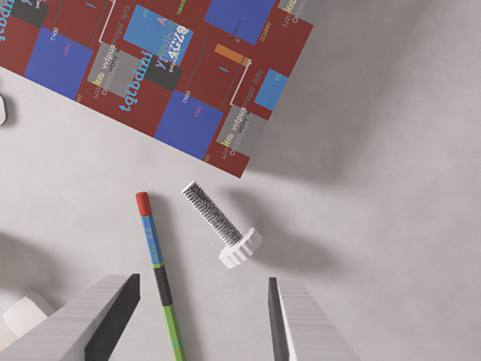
Prompt: How far is the fingertip position from the pencil at (x=160, y=274)?
Response: roughly 0.171 m

Prompt: How far is the fingertip position from the bolt at (x=224, y=228)?
Response: roughly 0.144 m

Prompt: How far is the fingertip position from the spot at (x=128, y=272)?
Response: roughly 0.186 m

Prompt: How far is the fingertip position from the spot at (x=400, y=5)?
Response: roughly 0.215 m

